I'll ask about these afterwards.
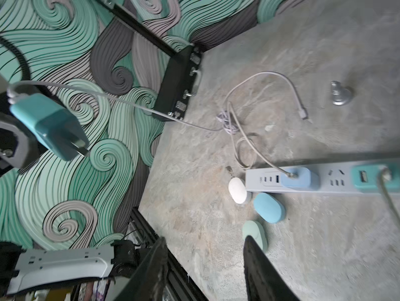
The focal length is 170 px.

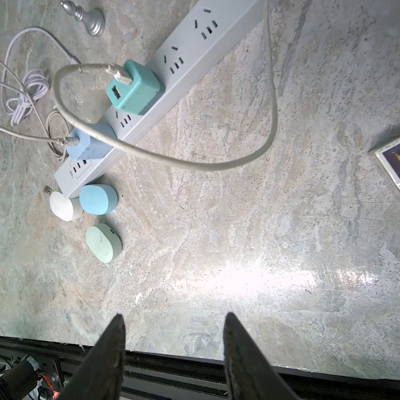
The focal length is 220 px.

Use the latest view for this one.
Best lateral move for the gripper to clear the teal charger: right.
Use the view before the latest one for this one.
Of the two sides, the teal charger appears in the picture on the left.
